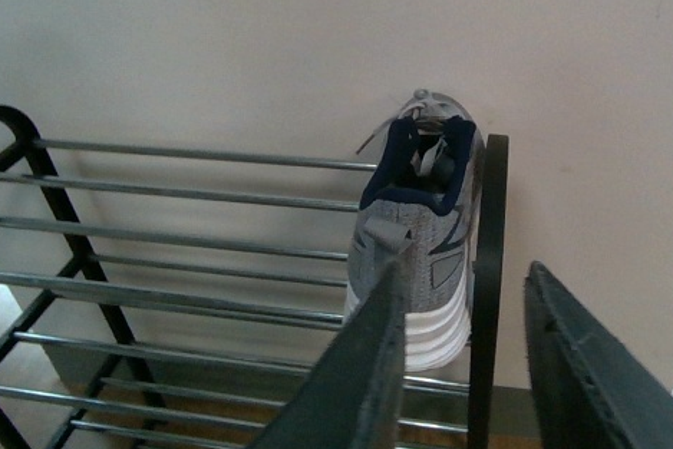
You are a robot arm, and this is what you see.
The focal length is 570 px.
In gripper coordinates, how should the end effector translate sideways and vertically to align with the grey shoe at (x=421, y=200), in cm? Move 0.8 cm to the left and 12.1 cm down.
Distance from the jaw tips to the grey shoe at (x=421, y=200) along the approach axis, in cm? Looks like 19.7 cm.
